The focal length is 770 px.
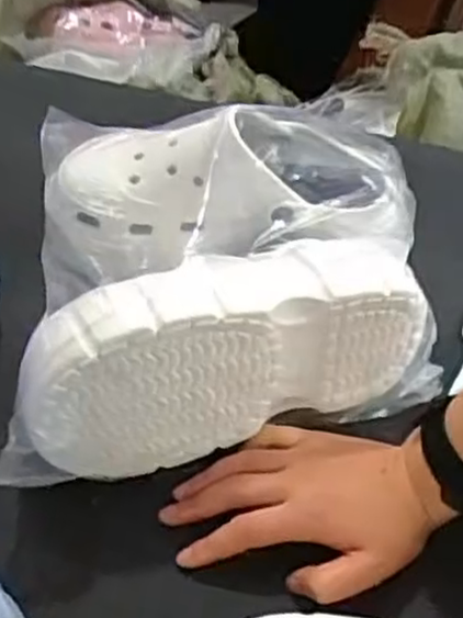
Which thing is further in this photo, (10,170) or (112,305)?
(10,170)

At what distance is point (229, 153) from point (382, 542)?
250mm

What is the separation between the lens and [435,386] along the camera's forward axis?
1.699 feet

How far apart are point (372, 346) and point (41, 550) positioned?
23.3cm

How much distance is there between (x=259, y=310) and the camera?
0.44 meters

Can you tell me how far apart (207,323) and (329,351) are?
92 millimetres

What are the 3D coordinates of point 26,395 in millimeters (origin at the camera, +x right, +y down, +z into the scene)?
(-113, 48, 421)

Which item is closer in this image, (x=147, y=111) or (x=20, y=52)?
(x=147, y=111)

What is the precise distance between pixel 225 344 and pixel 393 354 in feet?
0.40

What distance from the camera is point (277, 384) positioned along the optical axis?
0.47 metres

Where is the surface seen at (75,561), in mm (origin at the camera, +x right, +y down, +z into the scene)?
(-90, 145, 437)

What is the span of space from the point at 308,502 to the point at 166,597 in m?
0.10

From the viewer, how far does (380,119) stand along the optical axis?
1077 mm

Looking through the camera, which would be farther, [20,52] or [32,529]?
[20,52]

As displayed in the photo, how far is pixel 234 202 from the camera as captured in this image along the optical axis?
1.680 feet

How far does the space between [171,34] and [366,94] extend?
324 mm

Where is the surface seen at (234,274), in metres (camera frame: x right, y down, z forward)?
(0.001, -0.021, 0.481)

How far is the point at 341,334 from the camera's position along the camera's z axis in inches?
18.42

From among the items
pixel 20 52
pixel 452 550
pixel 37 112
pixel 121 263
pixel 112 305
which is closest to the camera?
pixel 112 305

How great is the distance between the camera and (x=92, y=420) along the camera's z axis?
42.8 centimetres

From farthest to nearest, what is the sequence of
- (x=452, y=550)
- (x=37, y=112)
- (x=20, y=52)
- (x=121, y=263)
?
1. (x=20, y=52)
2. (x=37, y=112)
3. (x=121, y=263)
4. (x=452, y=550)

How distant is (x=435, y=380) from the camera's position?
515mm

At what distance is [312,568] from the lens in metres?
0.43
